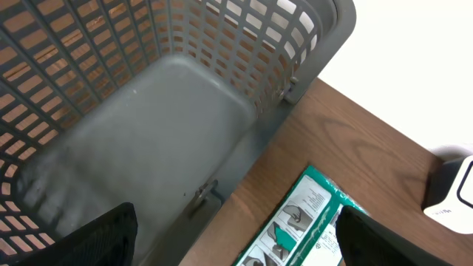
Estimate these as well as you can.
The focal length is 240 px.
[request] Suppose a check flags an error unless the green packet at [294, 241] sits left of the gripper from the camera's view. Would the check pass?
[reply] no
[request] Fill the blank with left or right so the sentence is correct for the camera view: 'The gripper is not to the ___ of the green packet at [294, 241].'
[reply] right
